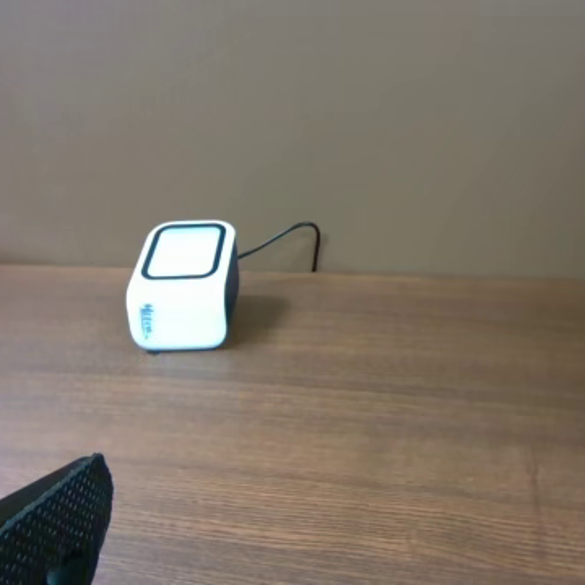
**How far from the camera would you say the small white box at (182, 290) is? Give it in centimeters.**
47.1

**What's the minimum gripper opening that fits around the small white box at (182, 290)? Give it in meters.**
0.096

